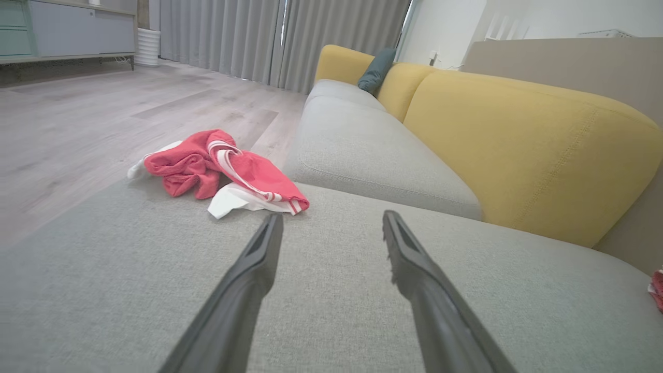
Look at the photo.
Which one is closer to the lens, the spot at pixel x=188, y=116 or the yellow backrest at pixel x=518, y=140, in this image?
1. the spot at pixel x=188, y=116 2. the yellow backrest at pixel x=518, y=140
2. the yellow backrest at pixel x=518, y=140
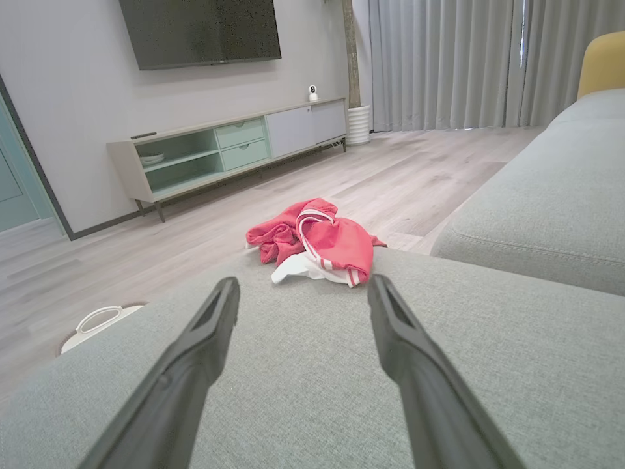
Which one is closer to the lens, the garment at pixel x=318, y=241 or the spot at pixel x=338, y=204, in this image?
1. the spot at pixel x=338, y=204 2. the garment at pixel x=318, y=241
2. the garment at pixel x=318, y=241
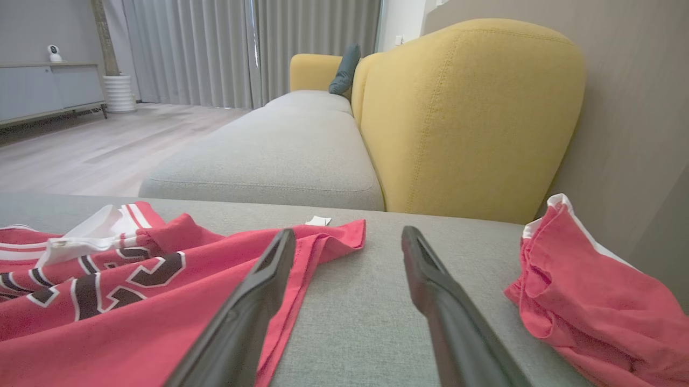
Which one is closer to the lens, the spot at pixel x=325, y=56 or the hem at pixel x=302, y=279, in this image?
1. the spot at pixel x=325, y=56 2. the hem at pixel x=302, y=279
2. the hem at pixel x=302, y=279
